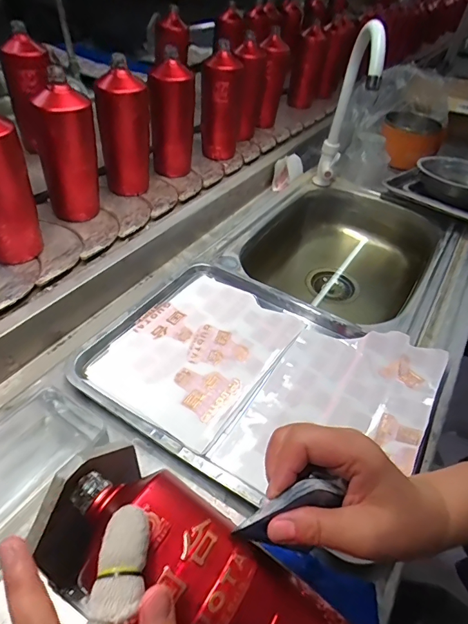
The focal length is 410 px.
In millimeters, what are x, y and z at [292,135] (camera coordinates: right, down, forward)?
(154, -463, 1062)

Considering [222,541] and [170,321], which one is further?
[170,321]

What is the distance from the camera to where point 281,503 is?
0.25 meters

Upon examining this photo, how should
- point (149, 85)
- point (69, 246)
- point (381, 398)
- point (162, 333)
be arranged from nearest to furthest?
point (381, 398), point (162, 333), point (69, 246), point (149, 85)

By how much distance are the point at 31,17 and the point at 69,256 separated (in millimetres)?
1493

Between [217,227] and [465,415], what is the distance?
0.90 metres

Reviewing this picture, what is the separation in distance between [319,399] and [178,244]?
397 mm

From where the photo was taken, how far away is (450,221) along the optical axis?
842 millimetres

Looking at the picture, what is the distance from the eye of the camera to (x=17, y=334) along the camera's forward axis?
492mm

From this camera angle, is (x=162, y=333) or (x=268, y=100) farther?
(x=268, y=100)

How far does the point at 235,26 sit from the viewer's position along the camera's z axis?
1150 millimetres

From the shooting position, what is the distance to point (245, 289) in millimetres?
614

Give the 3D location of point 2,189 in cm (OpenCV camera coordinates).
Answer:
(-29.7, -15.6, 52.0)

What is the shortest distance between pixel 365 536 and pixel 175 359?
31.9 centimetres

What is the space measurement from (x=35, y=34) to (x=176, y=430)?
5.938 ft

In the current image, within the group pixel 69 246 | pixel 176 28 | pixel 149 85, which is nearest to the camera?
pixel 69 246

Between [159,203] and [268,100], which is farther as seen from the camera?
[268,100]

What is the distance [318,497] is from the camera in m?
0.25

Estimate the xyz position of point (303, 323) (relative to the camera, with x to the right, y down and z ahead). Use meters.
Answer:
(0.099, 0.017, 0.578)

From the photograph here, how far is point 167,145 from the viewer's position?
0.79 m

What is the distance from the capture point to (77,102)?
56.9 centimetres

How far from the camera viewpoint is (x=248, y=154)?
92.4 cm

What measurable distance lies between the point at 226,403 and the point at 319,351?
15.1 centimetres
